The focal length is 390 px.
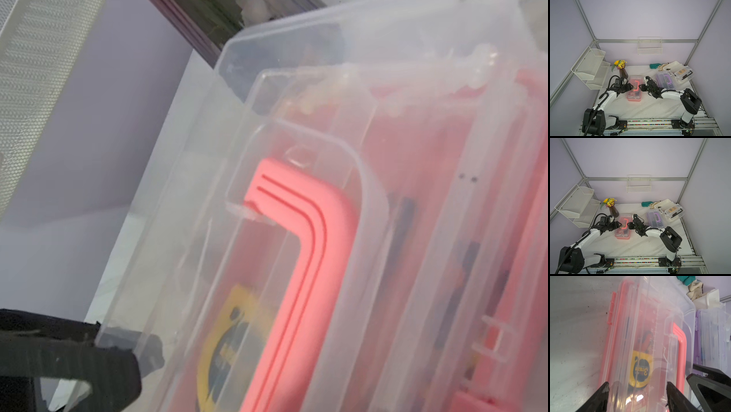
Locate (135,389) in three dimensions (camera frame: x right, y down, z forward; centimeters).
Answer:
(-5.1, 6.4, 14.8)

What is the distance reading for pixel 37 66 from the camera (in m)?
0.418

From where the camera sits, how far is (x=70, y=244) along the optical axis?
533 millimetres

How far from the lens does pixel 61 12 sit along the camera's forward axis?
0.412m

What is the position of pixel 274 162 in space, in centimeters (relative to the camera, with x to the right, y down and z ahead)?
(0.1, -1.2, 12.3)

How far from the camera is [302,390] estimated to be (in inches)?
3.98

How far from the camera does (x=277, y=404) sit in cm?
10.2

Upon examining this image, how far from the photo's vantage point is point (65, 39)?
0.425 meters

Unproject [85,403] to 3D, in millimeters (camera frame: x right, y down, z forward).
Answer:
(-65, 65, 141)

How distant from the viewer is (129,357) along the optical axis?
15.0 centimetres

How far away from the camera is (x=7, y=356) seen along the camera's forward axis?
0.135 m

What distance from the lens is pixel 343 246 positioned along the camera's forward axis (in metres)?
0.106
